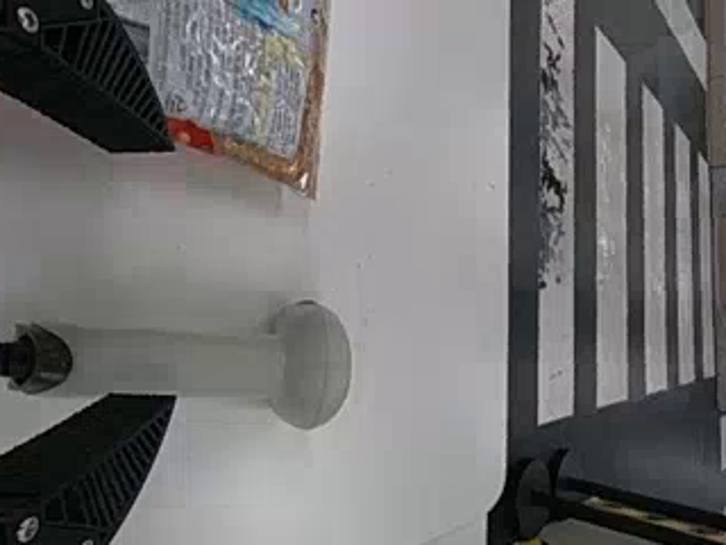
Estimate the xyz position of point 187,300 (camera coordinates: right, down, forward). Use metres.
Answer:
(-0.097, 0.015, 0.267)

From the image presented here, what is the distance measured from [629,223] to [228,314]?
352.8 centimetres

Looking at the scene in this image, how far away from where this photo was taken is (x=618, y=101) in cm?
321.2

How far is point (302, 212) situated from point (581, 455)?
8.969 feet

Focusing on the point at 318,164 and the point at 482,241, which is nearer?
the point at 318,164

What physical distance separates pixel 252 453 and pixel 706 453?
18.997 ft

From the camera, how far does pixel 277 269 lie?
31.2 centimetres

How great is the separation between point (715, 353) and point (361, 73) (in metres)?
6.206

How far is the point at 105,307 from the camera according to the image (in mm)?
237

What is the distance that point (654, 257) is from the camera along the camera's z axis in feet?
12.136

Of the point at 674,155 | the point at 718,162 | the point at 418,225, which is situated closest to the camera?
the point at 418,225

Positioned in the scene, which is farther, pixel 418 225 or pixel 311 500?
pixel 418 225

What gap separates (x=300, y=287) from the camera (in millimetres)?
324

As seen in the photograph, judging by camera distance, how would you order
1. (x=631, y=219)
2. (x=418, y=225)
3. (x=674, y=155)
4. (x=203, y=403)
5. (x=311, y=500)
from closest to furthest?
(x=203, y=403) < (x=311, y=500) < (x=418, y=225) < (x=631, y=219) < (x=674, y=155)

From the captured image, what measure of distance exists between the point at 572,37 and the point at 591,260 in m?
1.219

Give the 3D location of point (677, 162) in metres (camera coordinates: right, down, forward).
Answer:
(2.712, -0.954, 4.308)

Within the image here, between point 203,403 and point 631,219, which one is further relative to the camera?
point 631,219

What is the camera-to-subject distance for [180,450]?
10.30 inches

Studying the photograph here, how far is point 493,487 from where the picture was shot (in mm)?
497

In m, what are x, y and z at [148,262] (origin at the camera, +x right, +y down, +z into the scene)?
(-0.112, -0.005, 0.252)

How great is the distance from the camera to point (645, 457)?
338.1 centimetres

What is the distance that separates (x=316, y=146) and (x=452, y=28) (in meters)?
0.257

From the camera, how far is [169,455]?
25.7 centimetres
